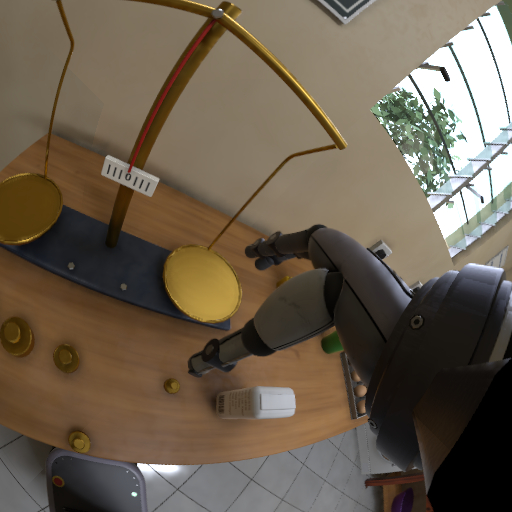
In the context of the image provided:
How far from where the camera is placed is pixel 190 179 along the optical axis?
56.9 centimetres

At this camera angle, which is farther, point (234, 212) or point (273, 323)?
point (234, 212)

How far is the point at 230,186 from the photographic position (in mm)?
598

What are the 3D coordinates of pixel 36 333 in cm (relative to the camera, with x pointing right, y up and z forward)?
(-32.0, -11.3, 20.2)

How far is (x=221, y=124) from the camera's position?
460mm

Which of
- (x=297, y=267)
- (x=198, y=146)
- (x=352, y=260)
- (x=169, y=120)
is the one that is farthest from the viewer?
(x=297, y=267)

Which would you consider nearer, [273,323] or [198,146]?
[273,323]

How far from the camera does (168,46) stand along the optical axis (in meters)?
0.297

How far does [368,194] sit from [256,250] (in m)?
0.615

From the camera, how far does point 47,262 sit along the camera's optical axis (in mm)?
254

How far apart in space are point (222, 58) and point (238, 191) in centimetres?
35.9

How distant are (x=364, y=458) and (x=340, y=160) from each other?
2406 millimetres

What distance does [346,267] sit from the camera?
0.257ft

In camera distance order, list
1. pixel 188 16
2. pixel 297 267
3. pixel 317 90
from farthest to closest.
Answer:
1. pixel 297 267
2. pixel 317 90
3. pixel 188 16

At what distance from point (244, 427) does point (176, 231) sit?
43.9cm

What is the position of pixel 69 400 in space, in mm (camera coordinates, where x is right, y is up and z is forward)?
(-258, -200, 188)

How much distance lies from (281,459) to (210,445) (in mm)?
1312

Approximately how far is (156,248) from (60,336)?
25.1 cm

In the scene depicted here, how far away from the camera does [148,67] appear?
325mm

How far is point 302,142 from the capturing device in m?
0.505

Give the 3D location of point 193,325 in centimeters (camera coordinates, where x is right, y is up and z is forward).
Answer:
(-11.7, -13.0, 39.7)

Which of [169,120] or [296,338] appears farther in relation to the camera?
[169,120]

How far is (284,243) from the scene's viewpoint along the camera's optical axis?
0.140 meters
